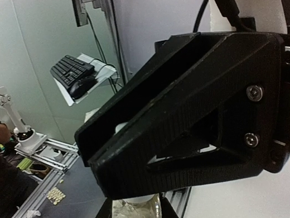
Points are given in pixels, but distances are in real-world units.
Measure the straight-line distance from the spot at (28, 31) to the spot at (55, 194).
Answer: 130.1cm
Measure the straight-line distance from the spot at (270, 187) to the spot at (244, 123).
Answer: 65.7cm
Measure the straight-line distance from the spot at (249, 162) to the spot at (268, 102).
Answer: 3.1cm
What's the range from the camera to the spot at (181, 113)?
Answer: 6.2cm
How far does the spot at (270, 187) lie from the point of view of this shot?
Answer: 52.9cm
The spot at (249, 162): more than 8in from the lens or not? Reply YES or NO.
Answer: NO
